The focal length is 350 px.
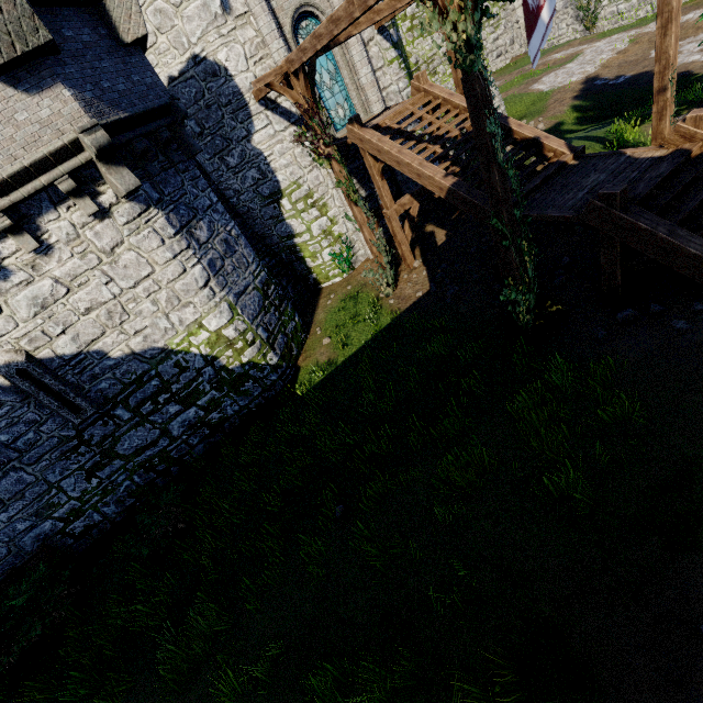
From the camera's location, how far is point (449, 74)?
61.6 feet

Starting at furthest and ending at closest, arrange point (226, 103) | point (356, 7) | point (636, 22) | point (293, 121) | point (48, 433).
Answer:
1. point (636, 22)
2. point (293, 121)
3. point (226, 103)
4. point (48, 433)
5. point (356, 7)

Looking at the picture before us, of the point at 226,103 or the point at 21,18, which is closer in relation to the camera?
the point at 21,18

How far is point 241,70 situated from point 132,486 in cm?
1432

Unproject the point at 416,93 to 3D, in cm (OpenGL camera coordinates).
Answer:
(231, 912, -1245)

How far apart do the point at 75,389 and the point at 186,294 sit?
150 inches

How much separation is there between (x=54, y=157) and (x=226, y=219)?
4.60 m

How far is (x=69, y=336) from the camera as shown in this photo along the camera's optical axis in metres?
8.98

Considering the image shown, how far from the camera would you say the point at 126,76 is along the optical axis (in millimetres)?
8555

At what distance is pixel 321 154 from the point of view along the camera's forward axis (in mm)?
10750

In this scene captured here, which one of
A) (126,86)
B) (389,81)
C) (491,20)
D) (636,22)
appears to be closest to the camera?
(126,86)

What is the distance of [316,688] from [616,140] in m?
16.4

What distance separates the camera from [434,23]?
5.06m

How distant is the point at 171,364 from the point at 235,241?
4448 mm

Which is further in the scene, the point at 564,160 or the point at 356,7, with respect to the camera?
the point at 564,160

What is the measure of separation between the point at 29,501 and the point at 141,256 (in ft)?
24.8

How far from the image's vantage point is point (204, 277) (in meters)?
10.2

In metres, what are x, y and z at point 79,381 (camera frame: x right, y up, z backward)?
(-7.29, -0.81, -9.42)

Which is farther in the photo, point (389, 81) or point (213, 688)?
point (389, 81)

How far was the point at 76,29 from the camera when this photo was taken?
25.1ft

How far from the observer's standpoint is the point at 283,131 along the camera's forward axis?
13422 millimetres

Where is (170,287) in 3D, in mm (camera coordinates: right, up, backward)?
(-4996, 1777, -9719)

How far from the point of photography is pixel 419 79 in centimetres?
1203
